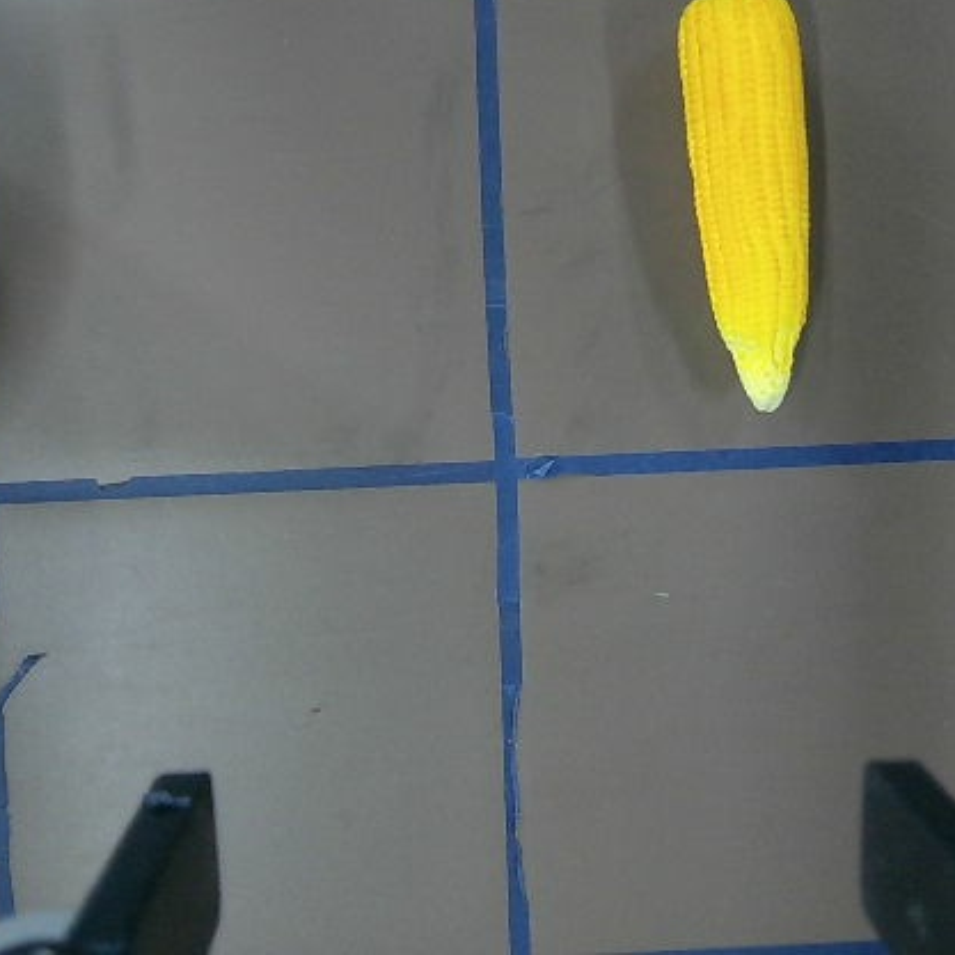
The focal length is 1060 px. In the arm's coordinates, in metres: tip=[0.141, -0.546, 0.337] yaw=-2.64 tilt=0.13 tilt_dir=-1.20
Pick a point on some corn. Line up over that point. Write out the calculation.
Corn: pixel (736, 33)
Where the gripper would land: (475, 549)
Error right in the picture ≈ 0.112 m
Error up in the picture ≈ 0.218 m
Picture right, in the arm's axes = (cos(yaw), sin(yaw)) = (cos(-2.64), sin(-2.64)) = (-0.877, -0.481)
Picture up, in the arm's axes = (-sin(yaw), cos(yaw)) = (0.481, -0.877)
Move = error right × picture right + error up × picture up = 0.112 × (-0.877, -0.481) + 0.218 × (0.481, -0.877) = (0.007, -0.245) m
New position = tip + move = (0.141, -0.546) + (0.007, -0.245) = (0.148, -0.791) m
Length of the move = √(0.007² + (-0.245)²) = 0.245 m
Lined up before the move (within 0.02 m)? 0.245 ≥ 0.02, so no
